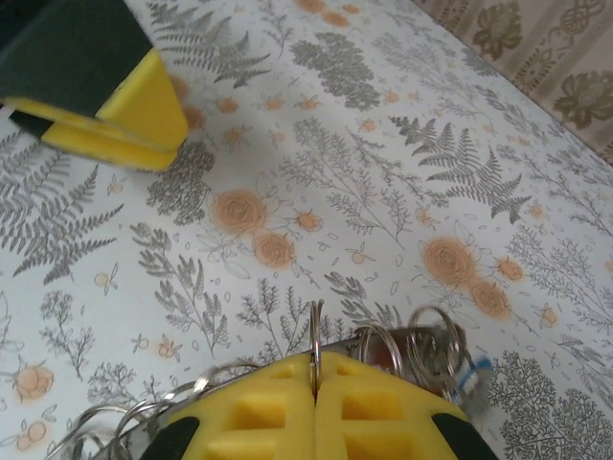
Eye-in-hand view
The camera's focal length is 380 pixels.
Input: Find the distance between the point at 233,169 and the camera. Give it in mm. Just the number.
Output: 309
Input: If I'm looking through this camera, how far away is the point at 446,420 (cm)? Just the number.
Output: 6.1
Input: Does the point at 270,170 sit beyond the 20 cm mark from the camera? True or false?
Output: true
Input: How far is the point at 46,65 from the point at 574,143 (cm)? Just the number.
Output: 49.8
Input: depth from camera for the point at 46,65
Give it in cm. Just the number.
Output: 12.5
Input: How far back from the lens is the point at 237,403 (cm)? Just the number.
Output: 6.9
